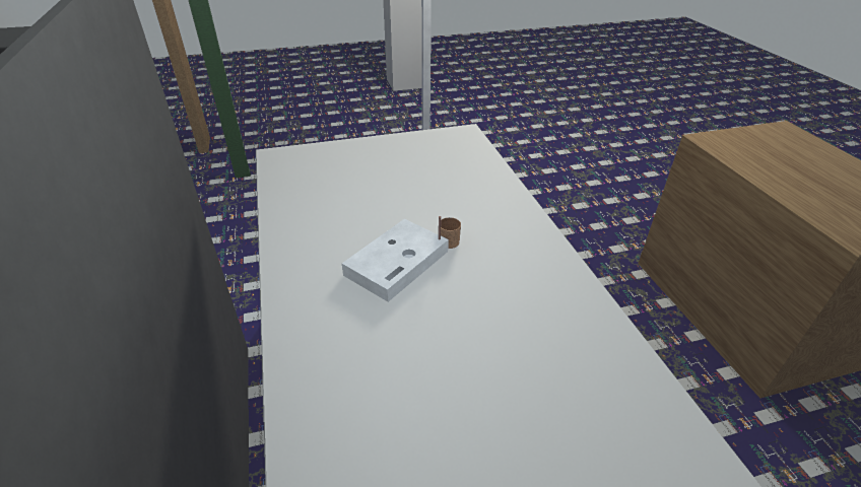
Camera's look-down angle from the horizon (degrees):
39 deg
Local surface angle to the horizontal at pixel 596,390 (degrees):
0 deg
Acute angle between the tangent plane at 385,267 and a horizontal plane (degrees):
0 deg
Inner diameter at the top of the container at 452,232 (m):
0.050 m
